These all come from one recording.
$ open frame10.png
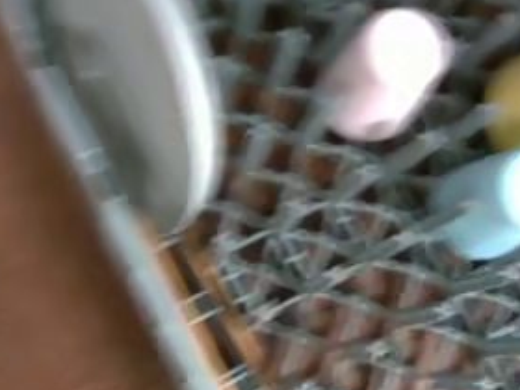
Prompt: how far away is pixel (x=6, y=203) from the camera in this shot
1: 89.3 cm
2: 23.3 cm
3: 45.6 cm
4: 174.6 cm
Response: 3: 45.6 cm

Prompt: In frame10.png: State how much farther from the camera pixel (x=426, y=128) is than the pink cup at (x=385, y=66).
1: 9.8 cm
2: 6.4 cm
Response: 1: 9.8 cm

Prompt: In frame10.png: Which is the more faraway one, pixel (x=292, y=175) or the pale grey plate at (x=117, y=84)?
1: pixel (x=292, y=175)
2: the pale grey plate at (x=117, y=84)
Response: 1: pixel (x=292, y=175)

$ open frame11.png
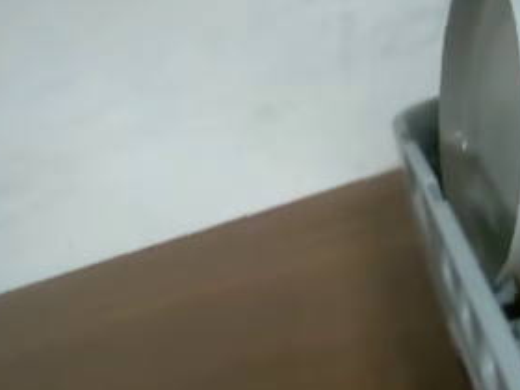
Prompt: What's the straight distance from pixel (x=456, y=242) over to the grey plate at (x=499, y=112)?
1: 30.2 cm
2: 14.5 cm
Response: 2: 14.5 cm

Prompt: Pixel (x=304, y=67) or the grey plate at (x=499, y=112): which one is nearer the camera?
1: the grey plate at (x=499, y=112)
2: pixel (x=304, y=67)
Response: 1: the grey plate at (x=499, y=112)

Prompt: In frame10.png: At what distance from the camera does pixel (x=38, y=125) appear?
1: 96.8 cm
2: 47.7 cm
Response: 2: 47.7 cm

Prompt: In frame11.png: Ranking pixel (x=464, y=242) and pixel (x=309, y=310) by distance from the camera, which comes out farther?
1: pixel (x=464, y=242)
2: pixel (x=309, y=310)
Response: 2: pixel (x=309, y=310)

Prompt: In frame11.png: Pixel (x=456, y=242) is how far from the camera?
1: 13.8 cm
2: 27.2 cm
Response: 2: 27.2 cm

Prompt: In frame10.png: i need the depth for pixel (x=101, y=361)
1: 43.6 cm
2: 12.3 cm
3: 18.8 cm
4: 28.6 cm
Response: 1: 43.6 cm

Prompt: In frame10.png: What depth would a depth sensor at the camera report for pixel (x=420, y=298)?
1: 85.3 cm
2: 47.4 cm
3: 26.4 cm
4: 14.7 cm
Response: 2: 47.4 cm

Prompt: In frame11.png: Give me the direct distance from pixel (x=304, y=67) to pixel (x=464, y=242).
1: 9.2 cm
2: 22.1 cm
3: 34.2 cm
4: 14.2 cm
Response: 3: 34.2 cm

